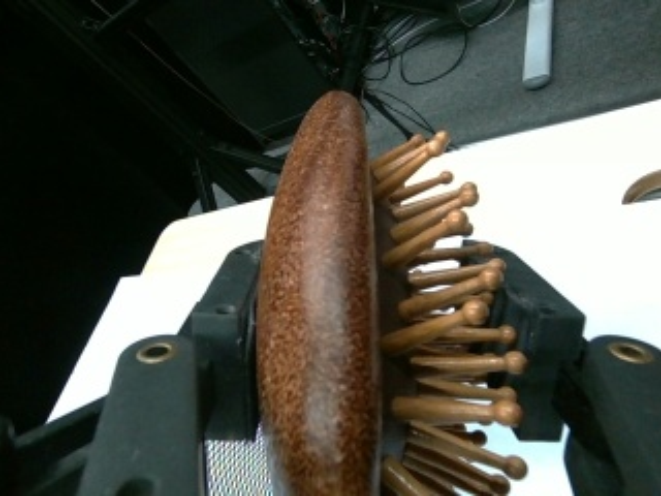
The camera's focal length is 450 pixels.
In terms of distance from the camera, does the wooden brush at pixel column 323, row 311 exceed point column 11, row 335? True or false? False
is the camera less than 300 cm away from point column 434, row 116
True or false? True
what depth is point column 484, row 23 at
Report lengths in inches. 59.5 in
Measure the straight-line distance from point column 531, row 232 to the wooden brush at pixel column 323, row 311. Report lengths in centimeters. 24.4 cm
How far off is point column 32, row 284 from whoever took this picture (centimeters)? 117.0 cm
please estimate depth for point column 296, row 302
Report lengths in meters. 0.064 m
